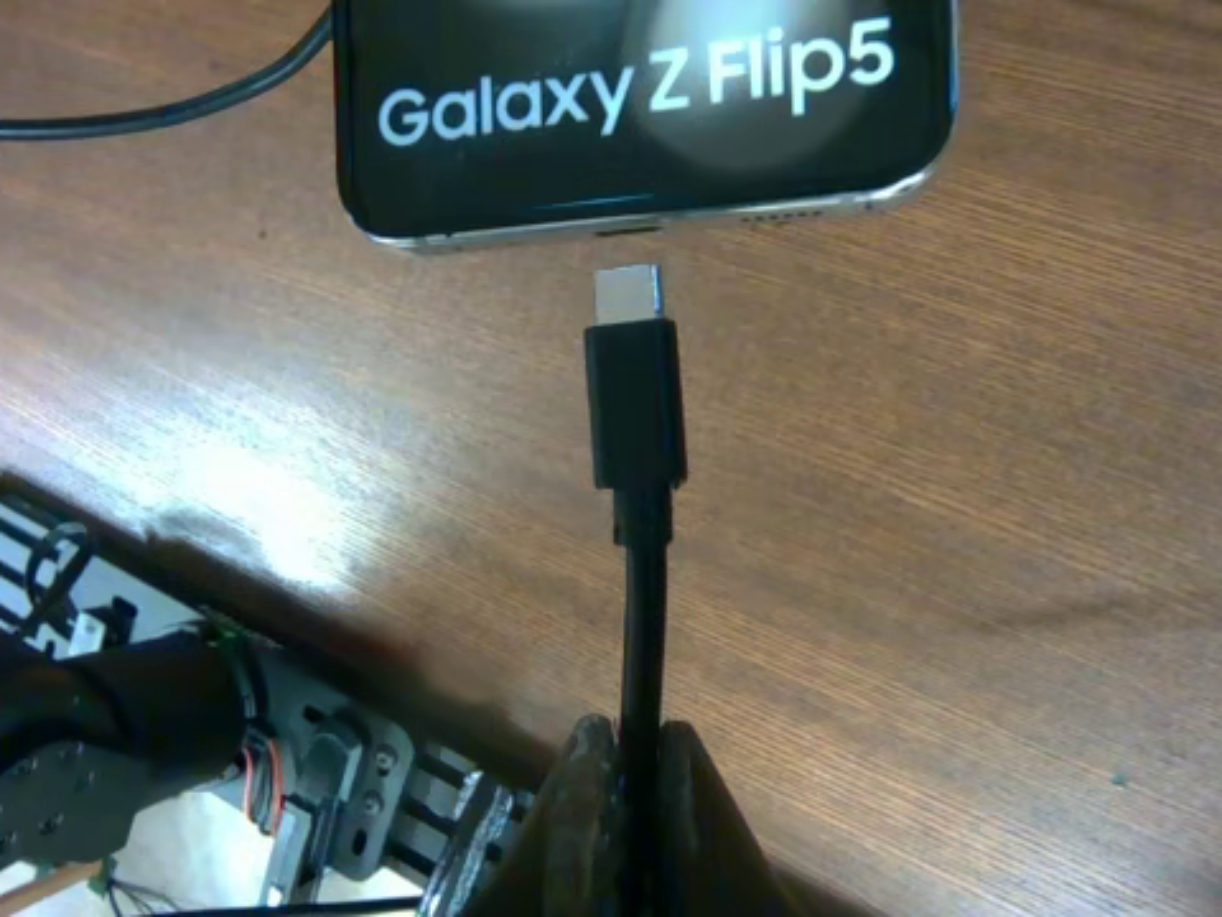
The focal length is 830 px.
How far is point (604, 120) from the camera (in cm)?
8.2
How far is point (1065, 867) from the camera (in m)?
0.274
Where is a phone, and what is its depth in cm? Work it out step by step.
Pixel: (548, 115)
Edges: (337, 124), (950, 124)
Apparent size = 950 - 337 = 613 px
Physical size ≈ 6.2 cm
Distance = focal length · physical size / apparent size = 830 · 6.2 / 613 = 8.4 cm
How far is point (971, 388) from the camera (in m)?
0.285
